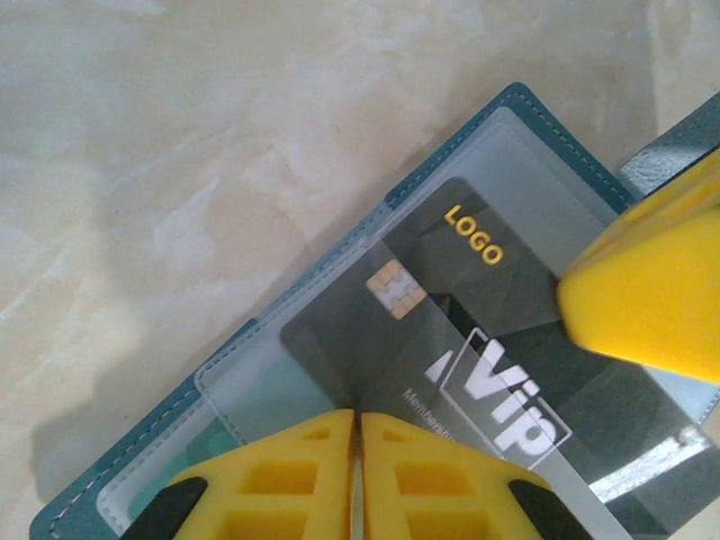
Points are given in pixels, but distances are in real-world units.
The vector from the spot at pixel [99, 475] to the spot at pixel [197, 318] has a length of 1.4 inches.
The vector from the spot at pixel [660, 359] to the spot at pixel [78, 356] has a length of 4.5 inches.
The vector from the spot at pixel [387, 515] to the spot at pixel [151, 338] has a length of 2.6 inches.
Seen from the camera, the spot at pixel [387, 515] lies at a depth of 2.2 inches.
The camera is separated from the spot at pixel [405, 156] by 4.8 inches.
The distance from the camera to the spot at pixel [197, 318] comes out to 3.9 inches.
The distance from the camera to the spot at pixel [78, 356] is 3.7 inches.
